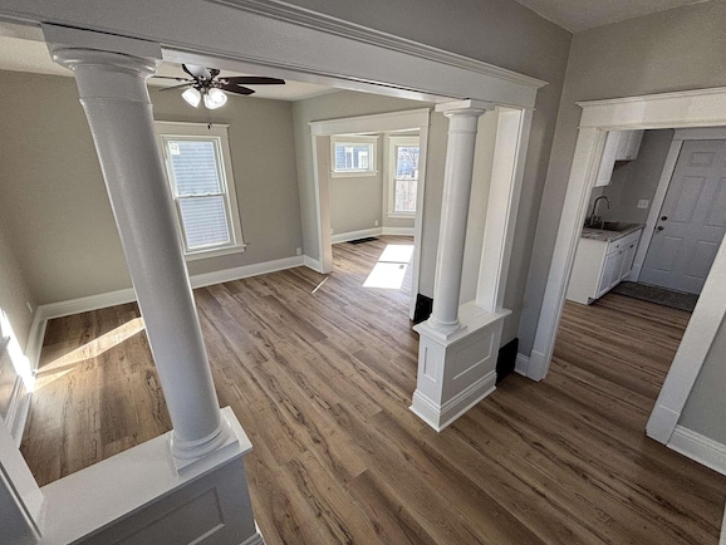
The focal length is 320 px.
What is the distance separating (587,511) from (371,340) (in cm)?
210

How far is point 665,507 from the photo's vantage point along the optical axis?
1708 mm

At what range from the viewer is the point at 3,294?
8.85 ft

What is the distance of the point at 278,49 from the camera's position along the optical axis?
104 centimetres

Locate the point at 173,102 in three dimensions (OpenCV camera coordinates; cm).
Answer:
(-225, -202, 397)

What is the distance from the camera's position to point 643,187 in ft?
14.7

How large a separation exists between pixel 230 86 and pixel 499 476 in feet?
10.9

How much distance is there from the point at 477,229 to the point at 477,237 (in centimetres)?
7

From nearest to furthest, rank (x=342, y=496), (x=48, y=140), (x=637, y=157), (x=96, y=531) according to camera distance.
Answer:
(x=96, y=531)
(x=342, y=496)
(x=48, y=140)
(x=637, y=157)

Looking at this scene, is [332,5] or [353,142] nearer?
[332,5]

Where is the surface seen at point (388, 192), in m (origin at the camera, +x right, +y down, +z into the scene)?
(0.60, -1.79, 7.35)

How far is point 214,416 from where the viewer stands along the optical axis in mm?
1258

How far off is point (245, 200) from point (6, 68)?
8.01 feet

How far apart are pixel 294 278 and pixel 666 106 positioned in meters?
4.41

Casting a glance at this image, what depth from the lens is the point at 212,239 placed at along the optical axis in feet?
15.6

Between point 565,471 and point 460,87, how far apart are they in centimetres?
229

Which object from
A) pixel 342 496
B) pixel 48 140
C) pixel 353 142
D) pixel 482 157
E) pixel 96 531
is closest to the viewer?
pixel 96 531

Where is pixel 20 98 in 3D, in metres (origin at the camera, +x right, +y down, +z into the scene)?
(-3.28, -1.66, 3.22)

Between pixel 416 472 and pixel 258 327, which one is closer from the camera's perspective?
pixel 416 472

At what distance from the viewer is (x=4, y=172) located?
325cm

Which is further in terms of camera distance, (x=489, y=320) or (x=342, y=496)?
(x=489, y=320)

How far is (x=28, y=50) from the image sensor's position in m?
2.46

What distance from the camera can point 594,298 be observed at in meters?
4.09
